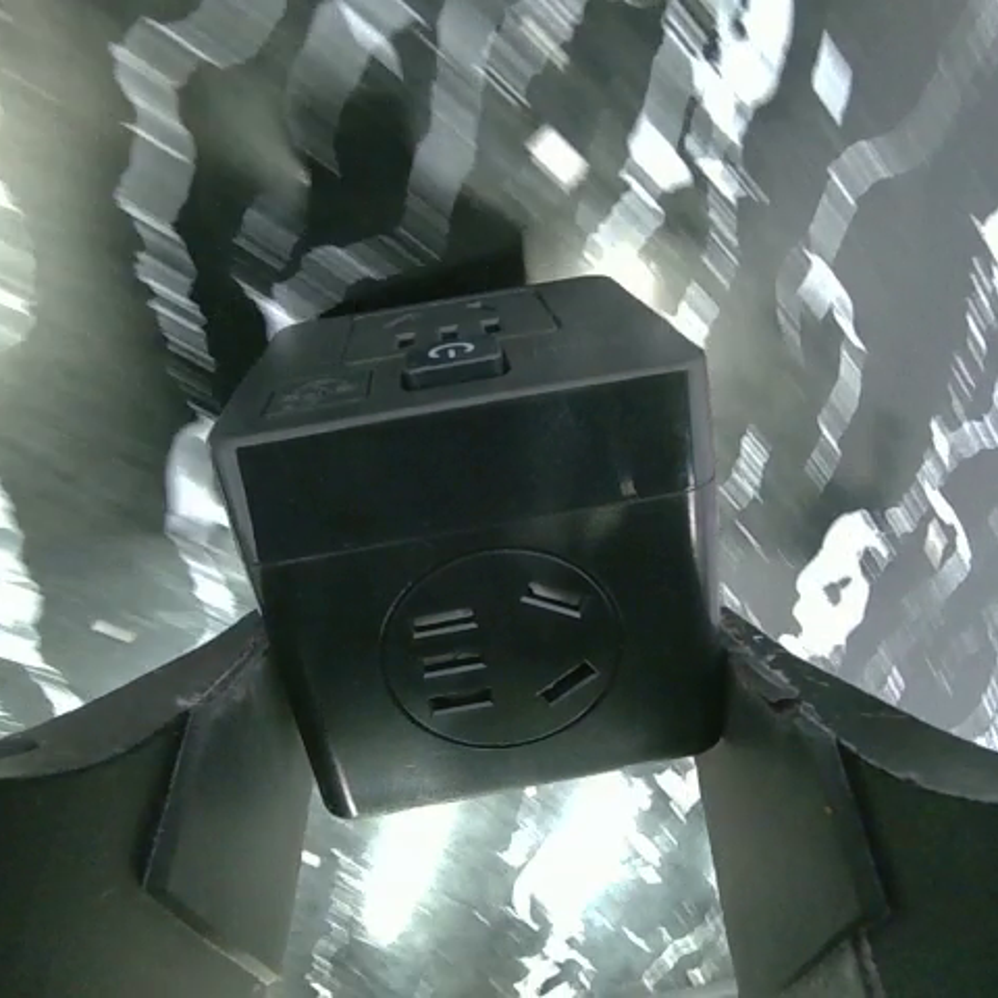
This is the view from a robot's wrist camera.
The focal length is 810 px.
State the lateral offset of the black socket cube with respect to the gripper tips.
Left: 5 mm
